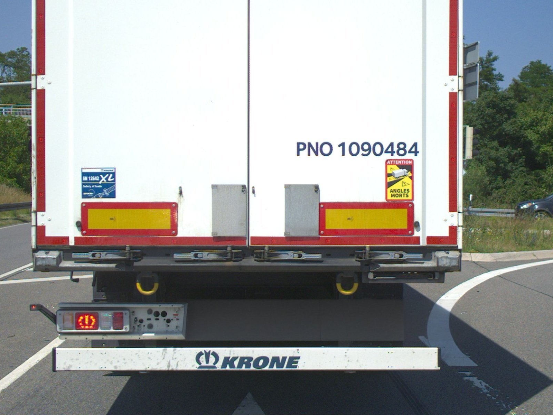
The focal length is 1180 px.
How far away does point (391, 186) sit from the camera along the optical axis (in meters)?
7.40

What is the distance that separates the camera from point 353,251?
274 inches

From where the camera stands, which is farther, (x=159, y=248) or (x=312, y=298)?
(x=312, y=298)

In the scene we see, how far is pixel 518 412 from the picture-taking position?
8210mm

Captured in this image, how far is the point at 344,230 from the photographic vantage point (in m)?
6.96

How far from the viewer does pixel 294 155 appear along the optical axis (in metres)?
6.99

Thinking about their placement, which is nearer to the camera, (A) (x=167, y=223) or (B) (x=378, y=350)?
(A) (x=167, y=223)

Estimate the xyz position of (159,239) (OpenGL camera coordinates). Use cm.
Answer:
(-68, -19, -695)

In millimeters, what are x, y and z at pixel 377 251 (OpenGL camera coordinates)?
(598, -260, -6968)

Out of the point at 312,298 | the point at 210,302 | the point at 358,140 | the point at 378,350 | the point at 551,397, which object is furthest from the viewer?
the point at 312,298

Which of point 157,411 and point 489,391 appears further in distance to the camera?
point 489,391

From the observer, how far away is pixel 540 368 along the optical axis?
1021cm

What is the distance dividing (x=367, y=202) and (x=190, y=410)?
1.87 metres

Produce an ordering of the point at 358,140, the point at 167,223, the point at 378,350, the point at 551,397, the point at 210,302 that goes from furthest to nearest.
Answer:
the point at 210,302 > the point at 378,350 > the point at 551,397 > the point at 358,140 > the point at 167,223

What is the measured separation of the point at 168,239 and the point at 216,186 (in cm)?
62

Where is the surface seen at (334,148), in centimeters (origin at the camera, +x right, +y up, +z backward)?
(35, 36, -730)

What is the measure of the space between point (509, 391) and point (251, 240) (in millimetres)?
2913

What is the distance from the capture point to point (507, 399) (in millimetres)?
8692

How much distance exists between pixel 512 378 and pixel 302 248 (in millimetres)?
3433

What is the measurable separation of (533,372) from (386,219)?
3645 mm

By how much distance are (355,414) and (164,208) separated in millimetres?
1891

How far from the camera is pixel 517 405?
8.52 meters

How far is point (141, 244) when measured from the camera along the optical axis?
695 centimetres
